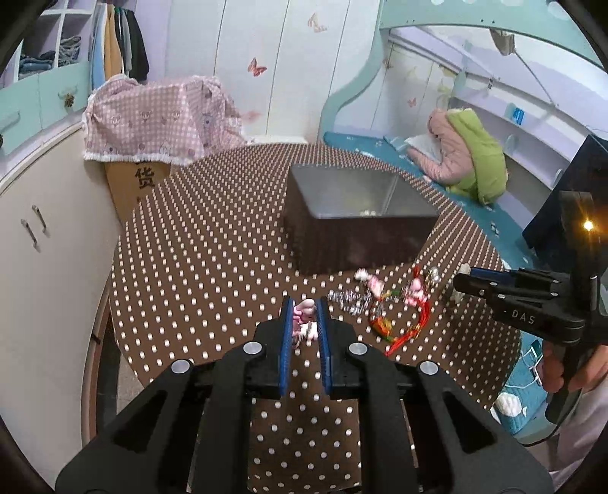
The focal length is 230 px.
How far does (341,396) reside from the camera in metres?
0.07

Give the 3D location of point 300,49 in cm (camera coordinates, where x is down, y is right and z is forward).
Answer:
(-128.3, -2.5, 113.3)

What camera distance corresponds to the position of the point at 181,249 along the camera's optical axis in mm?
219

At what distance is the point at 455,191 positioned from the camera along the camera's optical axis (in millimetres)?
1195

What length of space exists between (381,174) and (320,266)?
0.14 m

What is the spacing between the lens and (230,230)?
253 mm

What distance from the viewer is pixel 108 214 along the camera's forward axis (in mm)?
832

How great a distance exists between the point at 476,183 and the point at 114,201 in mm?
1993

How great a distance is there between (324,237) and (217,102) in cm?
120.7

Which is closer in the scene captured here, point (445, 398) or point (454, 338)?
point (445, 398)

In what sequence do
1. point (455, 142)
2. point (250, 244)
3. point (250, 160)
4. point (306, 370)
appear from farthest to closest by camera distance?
point (455, 142) > point (250, 160) > point (250, 244) > point (306, 370)

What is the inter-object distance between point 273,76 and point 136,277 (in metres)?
1.56

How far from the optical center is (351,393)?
2.51 inches

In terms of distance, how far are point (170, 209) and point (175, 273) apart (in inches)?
4.41

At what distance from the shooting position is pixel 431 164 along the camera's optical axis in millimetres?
1265

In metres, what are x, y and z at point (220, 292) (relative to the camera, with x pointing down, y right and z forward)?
(0.040, -0.073, 0.191)

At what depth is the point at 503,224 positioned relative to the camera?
1075 millimetres

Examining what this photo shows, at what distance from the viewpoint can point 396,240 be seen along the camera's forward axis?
0.22 metres

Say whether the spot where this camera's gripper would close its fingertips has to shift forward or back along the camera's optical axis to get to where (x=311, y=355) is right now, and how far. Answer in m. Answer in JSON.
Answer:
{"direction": "forward", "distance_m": 0.031}

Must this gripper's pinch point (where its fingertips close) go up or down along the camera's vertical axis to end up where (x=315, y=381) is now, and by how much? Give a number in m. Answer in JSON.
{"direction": "down", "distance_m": 0.062}

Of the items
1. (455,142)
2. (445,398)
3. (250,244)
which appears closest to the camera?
(445,398)

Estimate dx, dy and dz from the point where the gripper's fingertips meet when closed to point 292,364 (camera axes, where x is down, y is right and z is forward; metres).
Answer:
(0.051, -0.009, 0.023)

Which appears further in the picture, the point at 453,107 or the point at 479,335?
the point at 453,107

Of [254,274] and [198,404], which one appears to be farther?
[254,274]

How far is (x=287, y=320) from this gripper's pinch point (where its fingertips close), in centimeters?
3.4

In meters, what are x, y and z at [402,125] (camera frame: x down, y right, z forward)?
(-0.999, 0.812, 1.639)

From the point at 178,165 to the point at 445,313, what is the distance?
94.4cm
